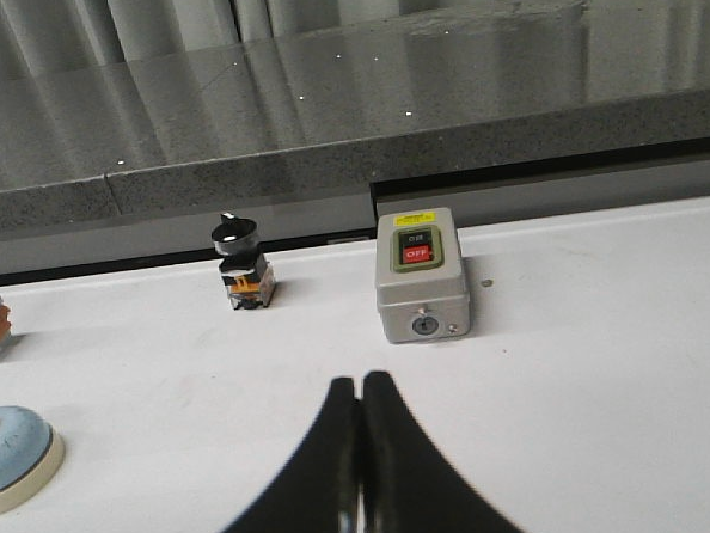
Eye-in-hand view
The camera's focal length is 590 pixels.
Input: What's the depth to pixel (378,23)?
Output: approximately 96.3 cm
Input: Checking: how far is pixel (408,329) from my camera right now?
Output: approximately 38.5 cm
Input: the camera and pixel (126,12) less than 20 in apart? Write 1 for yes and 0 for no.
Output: 0
